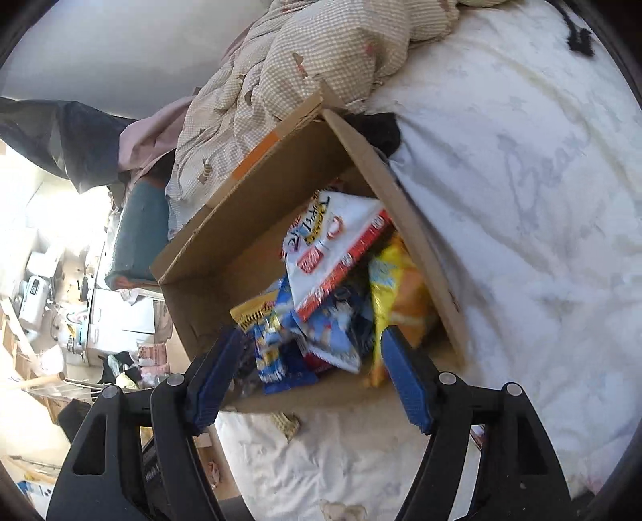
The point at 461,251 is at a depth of 0.189 metres.
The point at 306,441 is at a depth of 0.256 metres.
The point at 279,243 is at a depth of 0.290 metres.
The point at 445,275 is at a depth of 0.198 metres.
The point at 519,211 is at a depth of 0.153 metres.
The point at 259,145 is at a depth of 0.327 metres.
